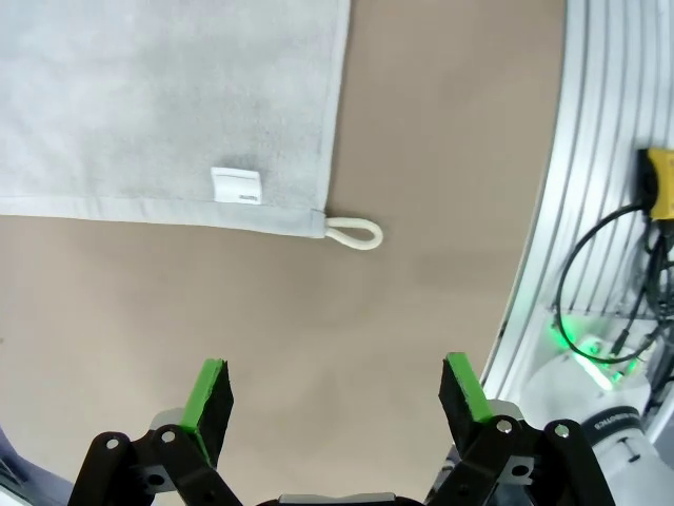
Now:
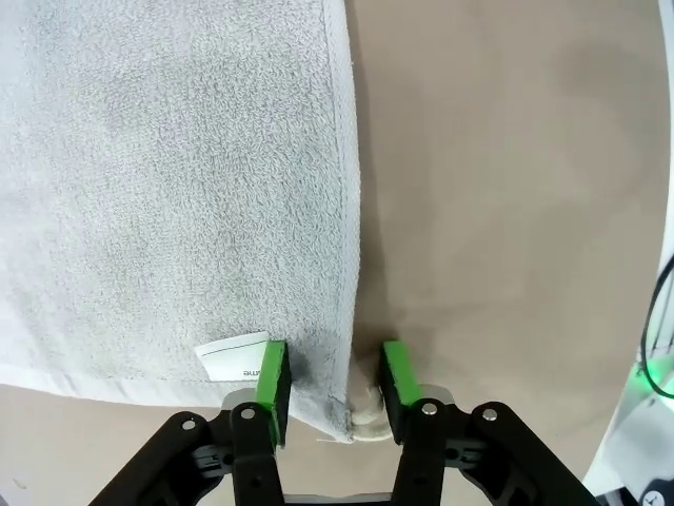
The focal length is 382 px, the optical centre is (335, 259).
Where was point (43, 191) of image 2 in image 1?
[132, 57]
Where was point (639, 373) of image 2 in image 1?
[554, 326]
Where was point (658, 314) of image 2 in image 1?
[574, 279]
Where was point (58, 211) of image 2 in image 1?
[140, 71]
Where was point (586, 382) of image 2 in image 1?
[480, 256]
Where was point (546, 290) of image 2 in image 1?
[448, 171]
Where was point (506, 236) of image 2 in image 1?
[422, 129]
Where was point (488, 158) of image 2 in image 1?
[416, 81]
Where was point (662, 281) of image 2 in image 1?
[580, 247]
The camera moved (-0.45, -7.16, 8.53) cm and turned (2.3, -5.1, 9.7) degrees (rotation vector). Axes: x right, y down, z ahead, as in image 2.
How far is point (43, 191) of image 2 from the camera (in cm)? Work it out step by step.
Match in image 1: (132, 57)
Lens distortion: too large to triangulate
Estimated depth ~ 13.4 cm
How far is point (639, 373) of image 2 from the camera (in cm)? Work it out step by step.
Match in image 1: (554, 326)
Lens distortion: too large to triangulate
Estimated depth ~ 30.0 cm
